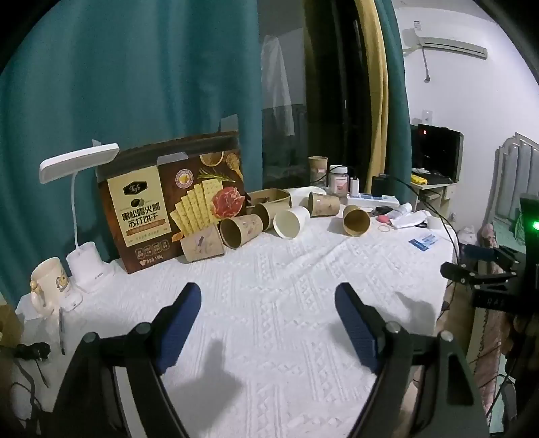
(1) When the white cup at pixel 289,222 is moved over to the white desk lamp, does it end up farther from the camera or closer to it?
(A) farther
(B) closer
Solution: B
(2) To get the brown cup at pixel 236,230 onto the white desk lamp, is the required image direction down or up?
(A) up
(B) down
Solution: A
(3) camera-relative depth of the white desk lamp versus the brown cup at pixel 236,230: farther or closer?
(A) farther
(B) closer
Solution: B
(4) In screen terms, is the white cup at pixel 289,222 up or down from the white desk lamp?
(A) up
(B) down
Solution: B
(5) Would you say the white cup at pixel 289,222 is wider than 2 inches?
(A) No
(B) Yes
Solution: B
(6) does moving the printed food box at pixel 161,192 to the white desk lamp mean bringing it closer to the camera or farther from the camera?
(A) farther
(B) closer
Solution: B
(7) Is the white desk lamp on the right-hand or left-hand side of the brown cup at pixel 236,230 in this picture?
(A) right
(B) left
Solution: B
